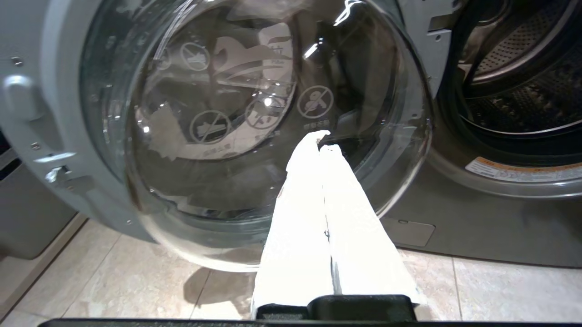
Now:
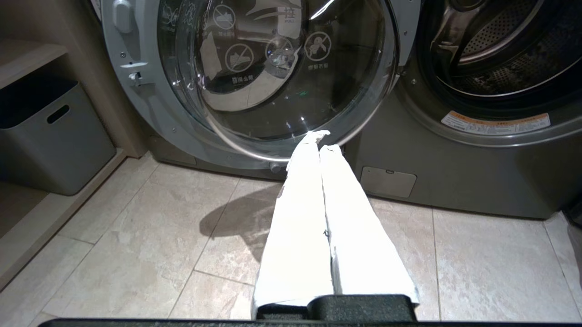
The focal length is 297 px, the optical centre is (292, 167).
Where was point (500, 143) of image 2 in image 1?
[537, 194]
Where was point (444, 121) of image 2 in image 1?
[468, 167]
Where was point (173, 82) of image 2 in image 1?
[118, 170]
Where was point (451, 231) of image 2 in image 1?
[477, 286]
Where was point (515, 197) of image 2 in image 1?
[552, 247]
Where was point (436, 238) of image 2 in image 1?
[460, 296]
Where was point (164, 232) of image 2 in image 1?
[143, 300]
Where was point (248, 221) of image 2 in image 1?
[240, 282]
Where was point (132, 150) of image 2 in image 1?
hidden
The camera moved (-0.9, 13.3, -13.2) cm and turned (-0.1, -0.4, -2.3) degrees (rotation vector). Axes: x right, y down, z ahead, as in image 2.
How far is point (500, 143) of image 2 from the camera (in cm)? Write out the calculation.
Match in image 1: (537, 194)
Lens distortion: small
Corrected for the turn = (537, 194) rotated by (0.1, 0.4, 2.3) degrees = (539, 204)
Disparity in y = 204 - 143 = 61 px
Pixels from centre = 204 - 167 = 37 px
Depth = (focal length · move down - pixels from centre · move ahead) / disparity = (297 · 13.3 - 37 · (-13.2)) / 61 = (3950.1 - (-488.4)) / 61 = 4438.5 / 61 = 72.8 cm
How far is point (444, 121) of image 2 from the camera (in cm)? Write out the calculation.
Match in image 1: (468, 167)
Lens distortion: small
Corrected for the turn = (468, 167) rotated by (0.1, 0.4, 2.3) degrees = (471, 174)
Disparity in y = 174 - 121 = 53 px
Pixels from centre = 174 - 167 = 7 px
Depth = (focal length · move down - pixels from centre · move ahead) / disparity = (297 · 13.3 - 7 · (-13.2)) / 53 = (3950.1 - (-92.4)) / 53 = 4042.5 / 53 = 76.3 cm
